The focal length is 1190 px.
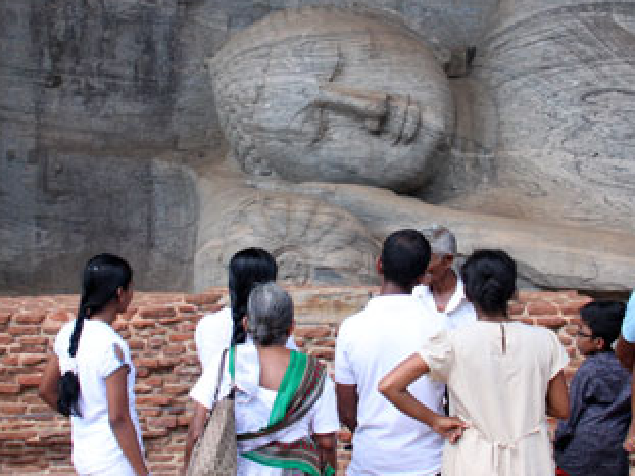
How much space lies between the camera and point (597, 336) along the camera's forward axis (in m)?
3.97

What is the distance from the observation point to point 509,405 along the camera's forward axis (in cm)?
333

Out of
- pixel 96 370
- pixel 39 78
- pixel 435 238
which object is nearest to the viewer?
pixel 96 370

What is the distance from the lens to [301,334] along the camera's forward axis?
573 cm

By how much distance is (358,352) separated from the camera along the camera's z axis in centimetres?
360

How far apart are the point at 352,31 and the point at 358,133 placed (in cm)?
66

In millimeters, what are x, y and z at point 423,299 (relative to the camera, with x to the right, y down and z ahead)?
(344, 196, 3873)

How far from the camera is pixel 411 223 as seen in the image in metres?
6.39

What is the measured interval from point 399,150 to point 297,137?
0.60m

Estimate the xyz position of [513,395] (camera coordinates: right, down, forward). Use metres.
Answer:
(0.54, 0.43, 3.33)

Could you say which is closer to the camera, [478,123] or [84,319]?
[84,319]

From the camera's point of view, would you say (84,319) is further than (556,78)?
No

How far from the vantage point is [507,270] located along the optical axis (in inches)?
132

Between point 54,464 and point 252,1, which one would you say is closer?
point 54,464

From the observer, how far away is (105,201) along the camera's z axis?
810 cm

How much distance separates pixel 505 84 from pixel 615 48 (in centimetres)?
70

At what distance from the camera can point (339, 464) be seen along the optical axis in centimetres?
562

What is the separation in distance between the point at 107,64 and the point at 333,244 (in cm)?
288

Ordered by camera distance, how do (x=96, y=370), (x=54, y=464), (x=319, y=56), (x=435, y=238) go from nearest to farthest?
(x=96, y=370)
(x=435, y=238)
(x=54, y=464)
(x=319, y=56)

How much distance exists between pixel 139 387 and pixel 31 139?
294 centimetres

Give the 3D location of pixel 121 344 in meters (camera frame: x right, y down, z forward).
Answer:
(-0.59, 0.32, 3.68)

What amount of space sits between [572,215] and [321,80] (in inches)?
64.4

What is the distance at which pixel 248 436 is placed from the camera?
3322 millimetres
